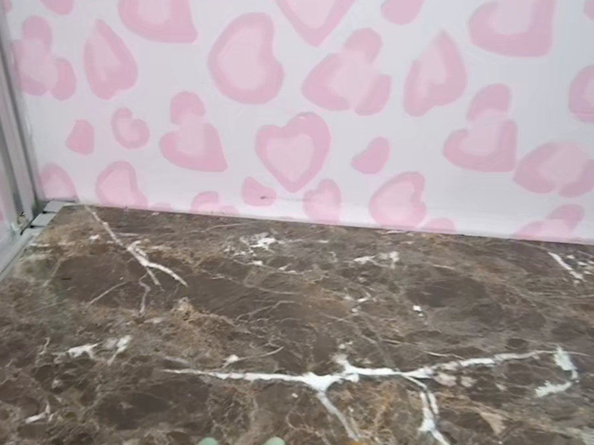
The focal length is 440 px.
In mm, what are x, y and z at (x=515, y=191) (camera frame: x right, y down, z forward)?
(210, -24, 494)

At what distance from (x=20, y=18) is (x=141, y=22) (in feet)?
0.381

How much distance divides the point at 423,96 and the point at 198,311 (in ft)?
0.919

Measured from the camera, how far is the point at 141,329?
29.9 cm

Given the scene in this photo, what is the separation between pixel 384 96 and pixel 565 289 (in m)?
0.218

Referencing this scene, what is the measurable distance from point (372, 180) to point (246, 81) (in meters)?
0.157

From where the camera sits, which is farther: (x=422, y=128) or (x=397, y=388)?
(x=422, y=128)

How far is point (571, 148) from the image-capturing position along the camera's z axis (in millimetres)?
476

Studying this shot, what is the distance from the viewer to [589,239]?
504 mm

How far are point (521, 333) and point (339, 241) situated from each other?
0.160 m

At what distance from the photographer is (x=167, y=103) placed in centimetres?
44.2

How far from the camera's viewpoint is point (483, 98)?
1.489 ft

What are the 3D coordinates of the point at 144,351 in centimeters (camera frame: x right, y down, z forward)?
(-10.5, 8.2, 28.1)

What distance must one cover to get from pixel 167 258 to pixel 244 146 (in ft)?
0.477

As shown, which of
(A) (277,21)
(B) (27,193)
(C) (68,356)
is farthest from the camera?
(B) (27,193)

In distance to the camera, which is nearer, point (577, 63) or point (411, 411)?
point (411, 411)

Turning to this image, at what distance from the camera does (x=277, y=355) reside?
29.6 cm

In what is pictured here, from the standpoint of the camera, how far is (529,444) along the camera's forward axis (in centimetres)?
26.7

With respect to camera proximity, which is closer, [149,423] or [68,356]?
[149,423]

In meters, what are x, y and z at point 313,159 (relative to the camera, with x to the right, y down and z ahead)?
(0.012, -0.057, 0.471)

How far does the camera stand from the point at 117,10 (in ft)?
1.335

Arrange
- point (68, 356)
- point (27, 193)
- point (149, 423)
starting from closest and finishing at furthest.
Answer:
point (149, 423), point (68, 356), point (27, 193)

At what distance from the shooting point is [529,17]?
0.428m
